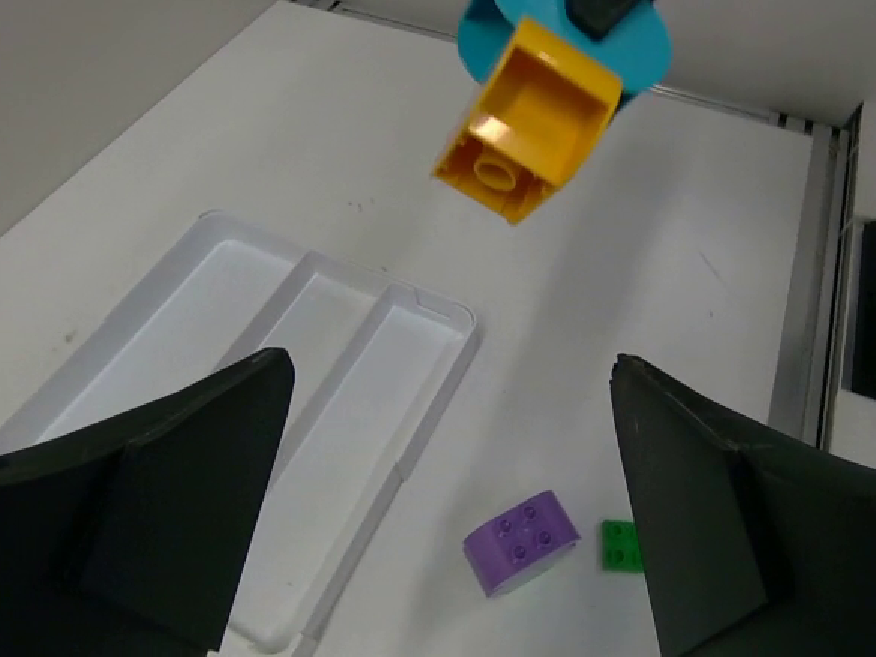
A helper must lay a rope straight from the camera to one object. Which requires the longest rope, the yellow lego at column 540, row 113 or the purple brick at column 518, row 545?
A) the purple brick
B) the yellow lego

A

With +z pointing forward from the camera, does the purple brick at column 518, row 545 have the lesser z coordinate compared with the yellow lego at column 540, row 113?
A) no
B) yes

A

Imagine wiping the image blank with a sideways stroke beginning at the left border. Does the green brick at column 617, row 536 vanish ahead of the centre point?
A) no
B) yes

A

